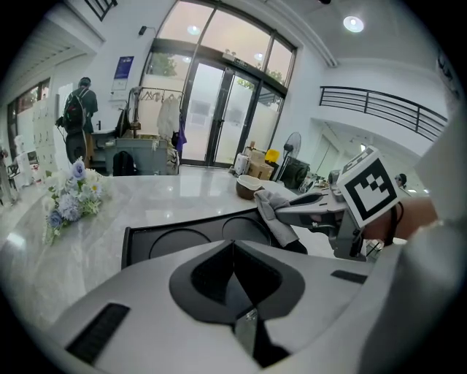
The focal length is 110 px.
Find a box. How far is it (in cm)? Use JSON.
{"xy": [258, 170], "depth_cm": 241.5}
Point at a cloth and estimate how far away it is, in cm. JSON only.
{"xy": [169, 115], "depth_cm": 160.5}
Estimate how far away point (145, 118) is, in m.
1.612
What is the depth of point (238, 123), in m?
2.517
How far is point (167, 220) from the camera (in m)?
0.232
